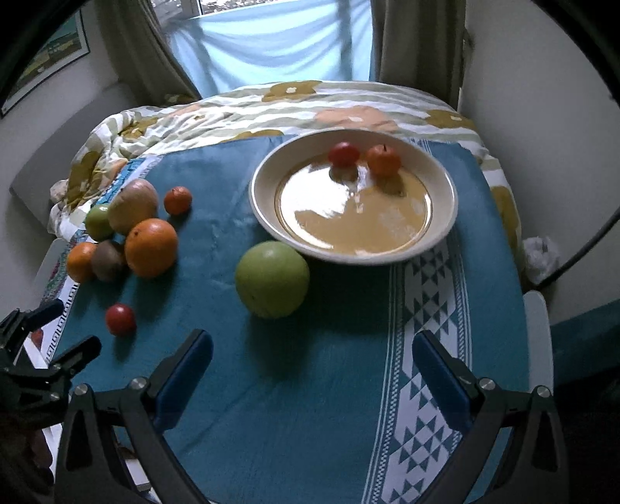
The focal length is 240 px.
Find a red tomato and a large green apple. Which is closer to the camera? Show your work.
Red tomato: pixel (343, 154), depth ≈ 24.4 cm
Large green apple: pixel (272, 275), depth ≈ 14.6 cm
Comparison: 14.6 < 24.4
Answer: large green apple
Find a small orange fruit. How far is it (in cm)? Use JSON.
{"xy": [177, 200], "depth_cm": 23.6}
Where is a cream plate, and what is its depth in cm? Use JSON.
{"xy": [304, 149], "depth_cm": 26.2}
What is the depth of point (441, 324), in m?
0.16
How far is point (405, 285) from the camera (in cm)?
18.1
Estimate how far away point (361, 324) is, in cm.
16.9
